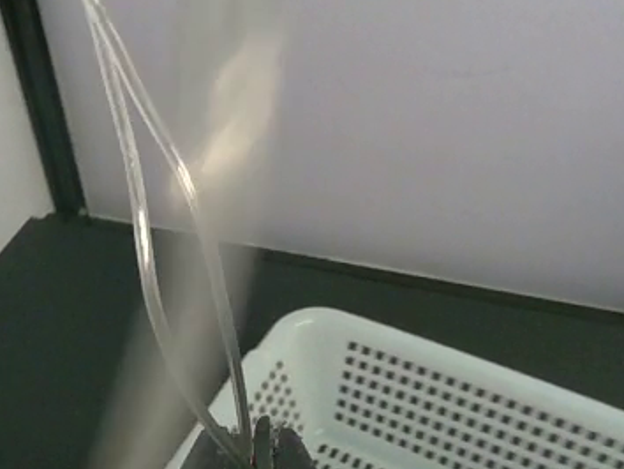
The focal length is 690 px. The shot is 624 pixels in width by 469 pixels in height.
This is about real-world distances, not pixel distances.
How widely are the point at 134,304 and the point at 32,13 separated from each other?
11.99 inches

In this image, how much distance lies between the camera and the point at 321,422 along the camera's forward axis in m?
0.548

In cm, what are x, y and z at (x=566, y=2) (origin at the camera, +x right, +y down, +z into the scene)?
(19.7, -18.1, 55.3)

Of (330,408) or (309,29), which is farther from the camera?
(309,29)

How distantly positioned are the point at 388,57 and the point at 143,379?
357 millimetres

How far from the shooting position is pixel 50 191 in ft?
2.600

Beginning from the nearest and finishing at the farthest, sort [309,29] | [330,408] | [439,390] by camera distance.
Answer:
[439,390] → [330,408] → [309,29]

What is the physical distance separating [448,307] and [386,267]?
110 millimetres

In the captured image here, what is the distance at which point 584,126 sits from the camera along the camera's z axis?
61.7cm

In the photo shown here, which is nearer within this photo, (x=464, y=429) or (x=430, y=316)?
(x=464, y=429)

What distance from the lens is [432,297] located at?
27.21 inches

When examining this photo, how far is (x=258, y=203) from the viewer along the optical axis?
75.5cm

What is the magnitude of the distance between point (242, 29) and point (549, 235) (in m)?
0.359

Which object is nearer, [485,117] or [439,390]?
[439,390]

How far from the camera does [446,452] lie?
517 millimetres

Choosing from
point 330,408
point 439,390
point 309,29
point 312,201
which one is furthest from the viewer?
point 312,201

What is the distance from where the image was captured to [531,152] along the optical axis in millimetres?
644

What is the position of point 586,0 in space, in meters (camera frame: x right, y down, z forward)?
(0.211, -0.181, 0.550)

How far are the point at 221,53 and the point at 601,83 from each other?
1.158 ft

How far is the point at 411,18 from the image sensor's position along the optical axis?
1.927ft

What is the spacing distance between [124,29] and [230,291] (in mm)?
289

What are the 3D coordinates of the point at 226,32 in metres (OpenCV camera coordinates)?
(-0.084, -0.198, 0.672)

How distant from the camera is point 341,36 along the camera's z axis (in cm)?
61.1
